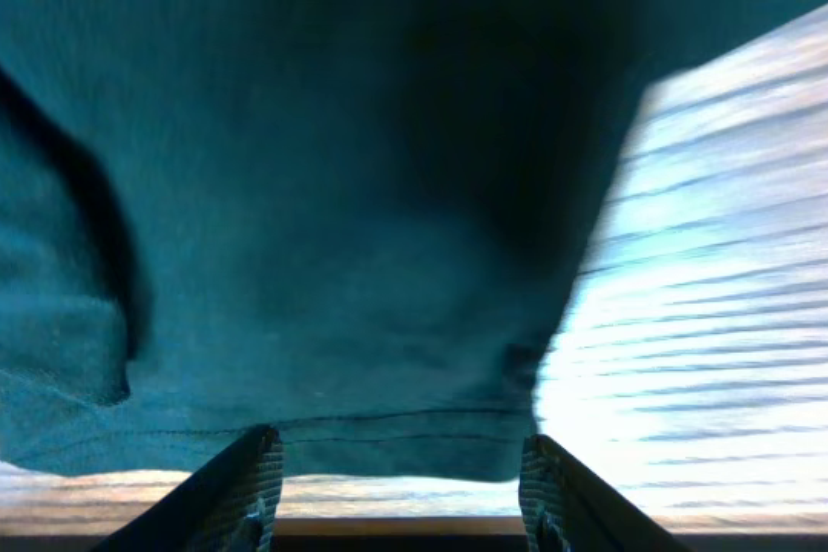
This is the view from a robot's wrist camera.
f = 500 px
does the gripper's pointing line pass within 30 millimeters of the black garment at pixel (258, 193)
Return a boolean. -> false
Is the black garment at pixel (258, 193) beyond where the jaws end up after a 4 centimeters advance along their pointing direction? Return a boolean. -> false
